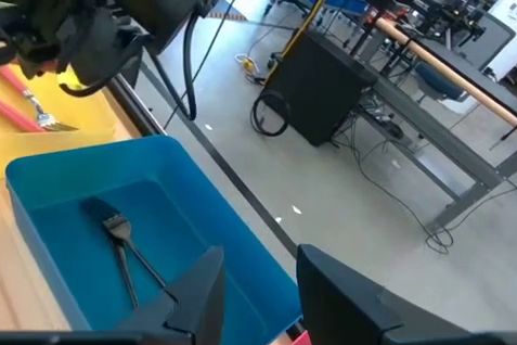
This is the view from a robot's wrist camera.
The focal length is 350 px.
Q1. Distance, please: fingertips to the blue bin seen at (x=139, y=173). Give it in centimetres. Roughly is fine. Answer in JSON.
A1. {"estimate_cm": 34}

